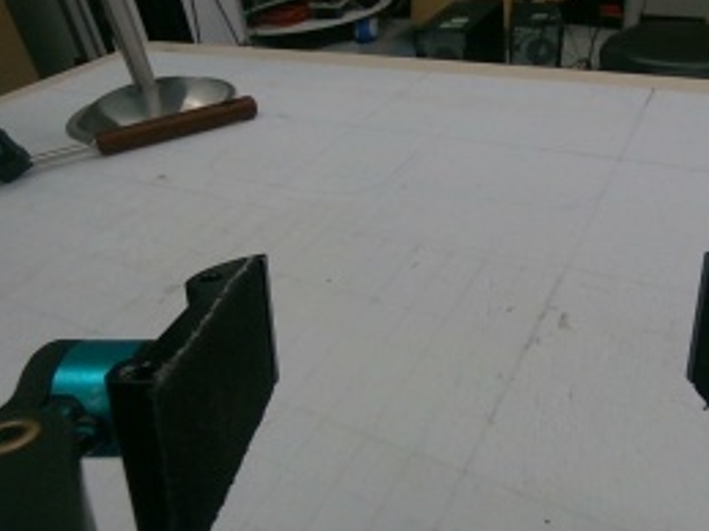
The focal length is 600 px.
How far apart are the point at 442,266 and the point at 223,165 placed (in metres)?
0.21

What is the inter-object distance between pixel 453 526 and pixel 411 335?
94 mm

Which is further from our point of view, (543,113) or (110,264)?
(543,113)

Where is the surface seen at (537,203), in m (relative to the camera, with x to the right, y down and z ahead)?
(0.108, -0.036, 0.340)

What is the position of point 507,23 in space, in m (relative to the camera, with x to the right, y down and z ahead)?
(0.508, -0.801, 1.920)

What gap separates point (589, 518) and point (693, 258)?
158mm

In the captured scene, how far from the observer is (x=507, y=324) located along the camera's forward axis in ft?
0.86

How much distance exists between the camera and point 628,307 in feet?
0.85

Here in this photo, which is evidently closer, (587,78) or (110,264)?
(110,264)

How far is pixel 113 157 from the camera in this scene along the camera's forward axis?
0.49m

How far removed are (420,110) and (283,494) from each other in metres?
0.35

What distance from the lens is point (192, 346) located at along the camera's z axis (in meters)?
0.08

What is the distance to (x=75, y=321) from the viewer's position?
1.034 ft

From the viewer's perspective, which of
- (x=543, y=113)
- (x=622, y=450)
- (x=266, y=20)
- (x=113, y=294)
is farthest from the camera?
(x=266, y=20)

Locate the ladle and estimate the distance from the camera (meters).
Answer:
[173, 127], 0.493 meters

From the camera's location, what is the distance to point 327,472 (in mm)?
217

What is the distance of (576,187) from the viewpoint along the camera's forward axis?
0.35 meters

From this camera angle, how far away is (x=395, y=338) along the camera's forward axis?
0.27m
